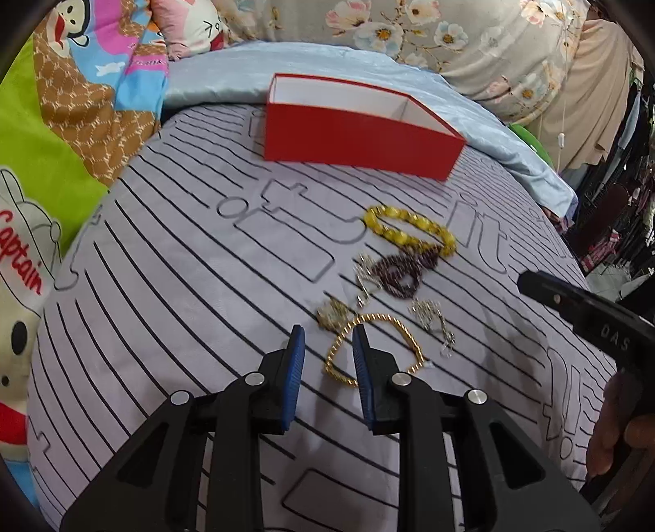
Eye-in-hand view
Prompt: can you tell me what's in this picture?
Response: a black gripper is reaching over a bed with a striped sheet, where some bracelets and other jewelry lie near an open red box, with pillows and colorful bedding around them.

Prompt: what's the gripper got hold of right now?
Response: it isn't holding anything, its jaws are open and empty.

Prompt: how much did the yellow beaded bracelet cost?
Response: can't tell from the photo.

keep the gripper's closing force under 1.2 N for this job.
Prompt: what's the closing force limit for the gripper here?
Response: it has to stay under 1.2 N.

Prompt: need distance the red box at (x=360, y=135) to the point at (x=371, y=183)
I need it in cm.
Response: 5

